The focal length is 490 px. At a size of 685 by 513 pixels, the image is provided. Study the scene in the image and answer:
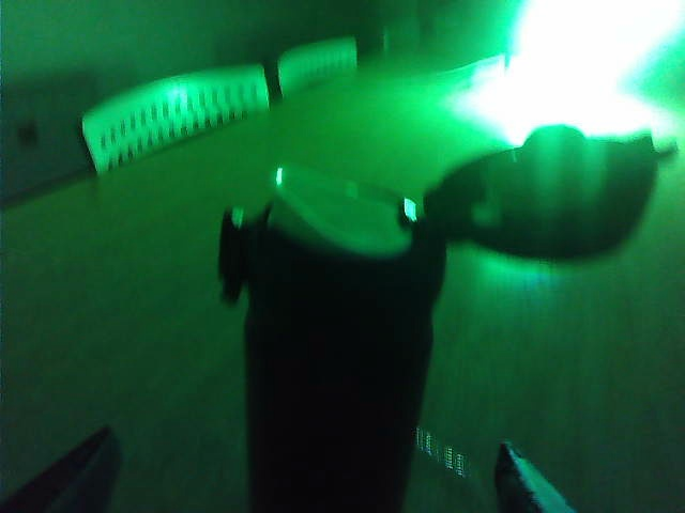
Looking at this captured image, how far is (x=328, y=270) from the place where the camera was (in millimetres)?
133

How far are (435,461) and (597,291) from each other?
0.959 feet

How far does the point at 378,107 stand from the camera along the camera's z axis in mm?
1213

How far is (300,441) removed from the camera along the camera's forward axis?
0.531 ft

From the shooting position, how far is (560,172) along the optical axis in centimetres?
13.3

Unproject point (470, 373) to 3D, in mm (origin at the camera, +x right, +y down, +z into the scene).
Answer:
(98, 95, 392)

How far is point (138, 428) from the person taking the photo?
1.081 feet

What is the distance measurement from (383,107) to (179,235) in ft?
2.56

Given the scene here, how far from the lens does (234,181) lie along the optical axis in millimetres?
739

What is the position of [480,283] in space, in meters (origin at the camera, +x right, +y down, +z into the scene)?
(0.138, 0.030, 0.510)

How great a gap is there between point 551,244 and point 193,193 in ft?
2.05

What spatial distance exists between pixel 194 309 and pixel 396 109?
889mm

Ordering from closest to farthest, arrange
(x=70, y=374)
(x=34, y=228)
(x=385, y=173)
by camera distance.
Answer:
(x=70, y=374) < (x=34, y=228) < (x=385, y=173)

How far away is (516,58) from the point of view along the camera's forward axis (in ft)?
4.95

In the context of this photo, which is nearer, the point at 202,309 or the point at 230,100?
the point at 202,309

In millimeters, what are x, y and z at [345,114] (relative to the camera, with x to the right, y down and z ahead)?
(-8, -327, 1135)

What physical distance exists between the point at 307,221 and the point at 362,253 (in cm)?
1.9

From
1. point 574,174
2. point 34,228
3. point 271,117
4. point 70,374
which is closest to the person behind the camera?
point 574,174

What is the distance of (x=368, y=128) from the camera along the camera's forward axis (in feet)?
3.37

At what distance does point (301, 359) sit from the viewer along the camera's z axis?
0.478 feet

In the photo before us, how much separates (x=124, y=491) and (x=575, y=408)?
31.1 cm

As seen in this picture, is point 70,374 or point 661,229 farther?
point 661,229

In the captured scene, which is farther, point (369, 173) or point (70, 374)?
point (369, 173)
